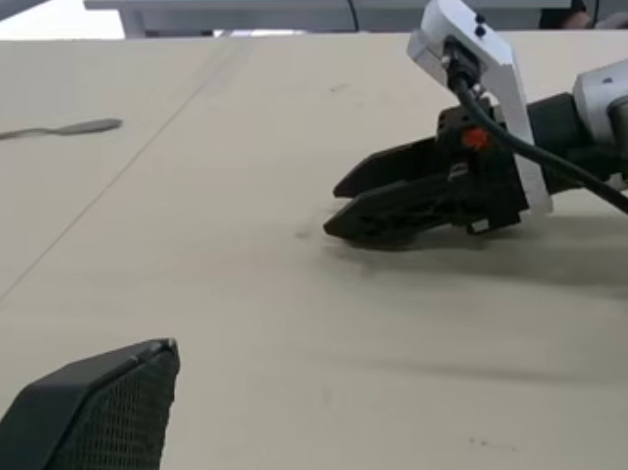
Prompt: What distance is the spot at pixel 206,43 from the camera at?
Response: 72.3 cm.

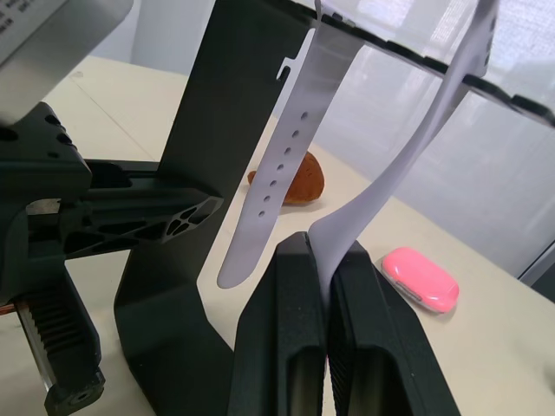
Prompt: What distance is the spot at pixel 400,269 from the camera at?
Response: 34.5 cm.

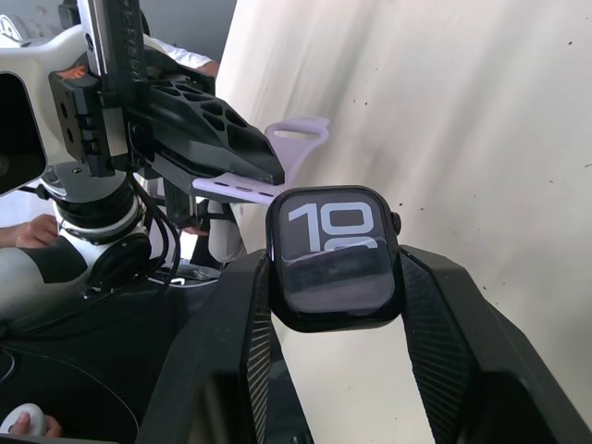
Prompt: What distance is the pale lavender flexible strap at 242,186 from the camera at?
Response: 11.2 cm.

